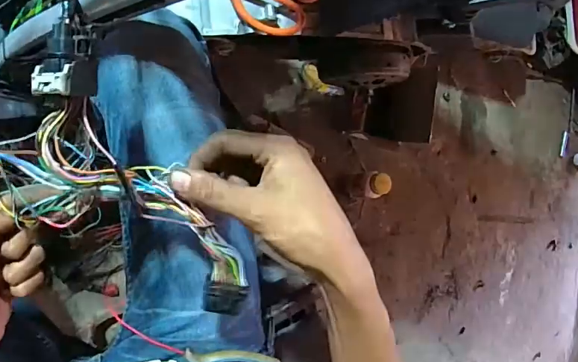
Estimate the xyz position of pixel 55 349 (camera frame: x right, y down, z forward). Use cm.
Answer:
(-25.4, 18.9, 43.7)

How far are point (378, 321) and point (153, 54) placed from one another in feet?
0.981

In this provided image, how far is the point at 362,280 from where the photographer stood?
32.7 cm

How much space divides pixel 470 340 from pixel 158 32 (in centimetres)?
119.5

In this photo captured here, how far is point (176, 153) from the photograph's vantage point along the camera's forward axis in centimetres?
38.5

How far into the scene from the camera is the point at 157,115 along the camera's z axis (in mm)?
375

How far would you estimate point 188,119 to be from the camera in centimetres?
38.3

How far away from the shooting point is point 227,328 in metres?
0.438

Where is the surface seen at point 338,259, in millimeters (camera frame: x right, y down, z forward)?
(36, 53, 317)

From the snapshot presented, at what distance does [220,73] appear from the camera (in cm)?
81.5

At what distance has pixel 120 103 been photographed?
0.371m

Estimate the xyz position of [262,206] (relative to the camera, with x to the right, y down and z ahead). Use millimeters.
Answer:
(-18, 17, 313)

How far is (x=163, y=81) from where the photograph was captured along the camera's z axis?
373mm

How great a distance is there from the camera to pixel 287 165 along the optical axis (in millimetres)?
329
